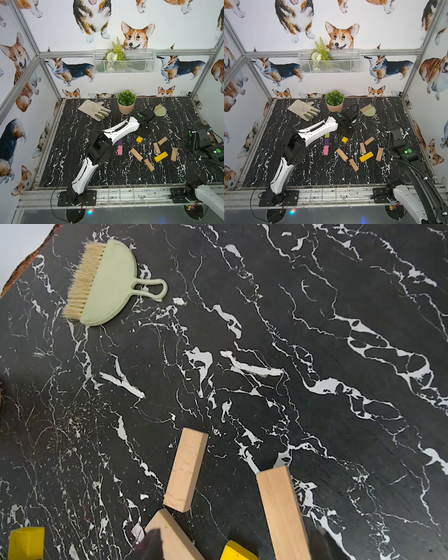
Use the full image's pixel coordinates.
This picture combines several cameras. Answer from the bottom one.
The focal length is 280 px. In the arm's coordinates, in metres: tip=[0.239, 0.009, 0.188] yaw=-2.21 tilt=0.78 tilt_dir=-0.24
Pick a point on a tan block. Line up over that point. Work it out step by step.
Tan block: pixel (283, 528)
Where the gripper would land: (310, 489)
Offset right in the image: about -0.022 m
Offset up in the image: about -0.030 m
Image right, in the arm's axes = (cos(yaw), sin(yaw)) = (cos(-2.21), sin(-2.21)) = (-0.597, -0.803)
Image up, in the arm's axes = (-sin(yaw), cos(yaw)) = (0.803, -0.597)
Move = offset right * image right + offset up * image up = -0.022 * (-0.597, -0.803) + (-0.030) * (0.803, -0.597) = (-0.011, 0.036) m
Target = tip + move = (0.239, 0.009) + (-0.011, 0.036) = (0.228, 0.045) m
Distance to move = sqrt((-0.011)^2 + 0.036^2) = 0.038 m
Lined up before the move (within 0.02 m)? 0.038 >= 0.02, so no
